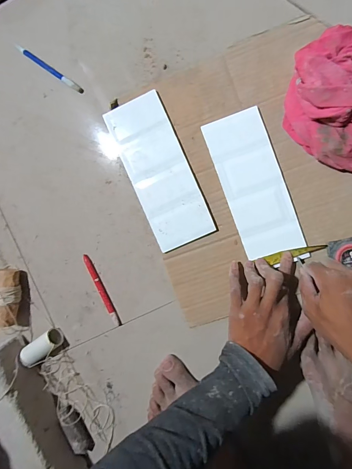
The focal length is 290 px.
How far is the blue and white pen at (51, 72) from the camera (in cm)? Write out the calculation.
Edges: (18, 48), (83, 92)
Physical size across the line of sight ~ 13.6 cm
Apparent size = sqrt((83 - 18)**2 + (92 - 48)**2) = 78 px
Distance from the camera = focal length * physical size / apparent size = 290 * 13.6 / 78 = 50.6 cm
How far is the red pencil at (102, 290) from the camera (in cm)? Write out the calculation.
Edges: (84, 254), (119, 326)
Physical size across the line of sight ~ 13.6 cm
Apparent size = sqrt((119 - 84)**2 + (326 - 254)**2) = 80 px
Distance from the camera = focal length * physical size / apparent size = 290 * 13.6 / 80 = 49.3 cm
